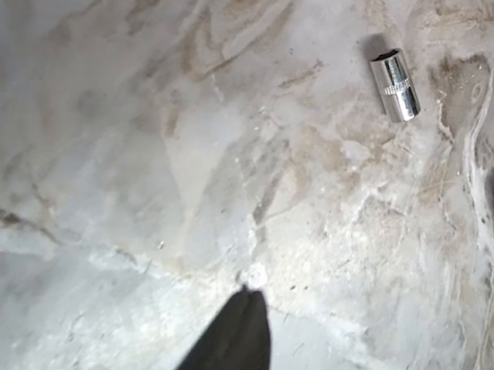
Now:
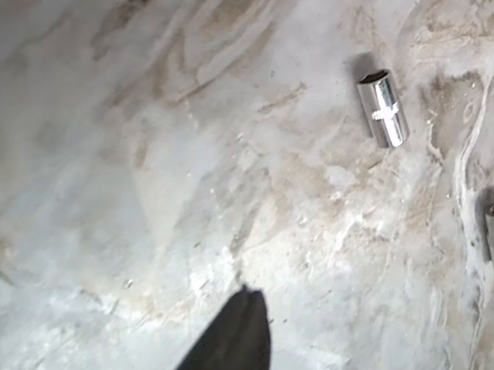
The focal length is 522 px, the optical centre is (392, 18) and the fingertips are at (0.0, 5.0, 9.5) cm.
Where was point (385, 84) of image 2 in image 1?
[396, 62]
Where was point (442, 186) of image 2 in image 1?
[452, 163]
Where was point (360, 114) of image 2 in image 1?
[373, 92]
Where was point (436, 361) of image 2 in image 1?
[450, 335]
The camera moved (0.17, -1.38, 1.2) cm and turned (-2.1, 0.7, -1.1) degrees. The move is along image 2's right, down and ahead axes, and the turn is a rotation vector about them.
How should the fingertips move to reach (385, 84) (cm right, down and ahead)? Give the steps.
Match in image 1: (396, 62)
Lens distortion: small
Corrected for the turn = (396, 62) rotated by (2.1, -0.7, 1.1) degrees = (389, 43)
Parallax in y = 43 - 84 = -41 px
Pixels from centre = 43 - 18 = 25 px
Depth = (focal length * move down - pixels from centre * move ahead) / parallax = (522 * (-1.38) - 25 * 1.2) / (-41) = (-720.36 - 30) / (-41) = -750.36 / (-41) = 18.3 cm
Right of the camera = (x - centre x) * depth / focal length = (385 - 392) * 18.3 / 522 = -0.2 cm
Down from the camera = (y - centre y) * depth / focal length = (84 - 18) * 18.3 / 522 = 2.3 cm
Offset = (right, down, depth) - fingertips = (-0.2, 2.3, 18.3) - (0.0, 5.0, 9.5) = (-0.2, -2.7, 8.8) cm
Between the fingers? no
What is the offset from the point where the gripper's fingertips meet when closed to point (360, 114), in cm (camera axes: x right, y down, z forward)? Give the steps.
Match in image 1: (373, 92)
Lens distortion: small
Corrected for the turn = (373, 92) rotated by (2.1, -0.7, 1.1) degrees = (365, 72)
Parallax in y = 72 - 114 = -42 px
Pixels from centre = 72 - 18 = 54 px
Depth = (focal length * move down - pixels from centre * move ahead) / parallax = (522 * (-1.38) - 54 * 1.2) / (-42) = (-720.36 - 64.8) / (-42) = -785.16 / (-42) = 18.7 cm
Right of the camera: about -1.2 cm
Down from the camera: about 3.2 cm
Offset = (right, down, depth) - fingertips = (-1.2, 3.2, 18.7) - (0.0, 5.0, 9.5) = (-1.2, -1.8, 9.2) cm
Between the fingers? no
